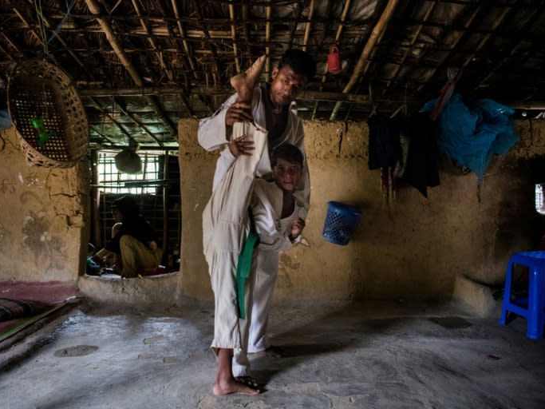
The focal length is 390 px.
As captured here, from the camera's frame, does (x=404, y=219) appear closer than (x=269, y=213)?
No

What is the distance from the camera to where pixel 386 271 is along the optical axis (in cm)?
393

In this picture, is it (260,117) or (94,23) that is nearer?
(260,117)

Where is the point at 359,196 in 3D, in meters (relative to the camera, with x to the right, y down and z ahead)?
(0.87, -0.08, 3.92)

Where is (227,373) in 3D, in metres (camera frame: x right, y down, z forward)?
(-0.24, 0.87, 2.01)

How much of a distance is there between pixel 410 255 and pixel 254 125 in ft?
8.45

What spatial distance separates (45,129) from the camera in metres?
2.93

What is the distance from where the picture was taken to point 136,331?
10.0 ft

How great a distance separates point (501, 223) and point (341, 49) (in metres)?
2.34

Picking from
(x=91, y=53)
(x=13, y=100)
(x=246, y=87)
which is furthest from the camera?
(x=91, y=53)

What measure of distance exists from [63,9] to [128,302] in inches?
102

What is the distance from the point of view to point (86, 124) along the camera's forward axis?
3.07m

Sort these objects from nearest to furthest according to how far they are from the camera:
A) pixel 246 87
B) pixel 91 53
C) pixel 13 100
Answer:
pixel 246 87
pixel 13 100
pixel 91 53

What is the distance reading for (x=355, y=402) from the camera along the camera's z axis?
193 cm

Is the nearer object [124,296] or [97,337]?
[97,337]

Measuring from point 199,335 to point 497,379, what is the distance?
6.46 ft

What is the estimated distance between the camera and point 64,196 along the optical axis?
3876 mm

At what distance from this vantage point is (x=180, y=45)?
3352 millimetres

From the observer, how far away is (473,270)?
3944mm

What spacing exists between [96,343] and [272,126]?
1981 millimetres

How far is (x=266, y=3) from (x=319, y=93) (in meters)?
1.46

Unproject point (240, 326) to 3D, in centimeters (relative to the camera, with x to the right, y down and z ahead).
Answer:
(-17, 65, 209)

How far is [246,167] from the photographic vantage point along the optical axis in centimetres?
206
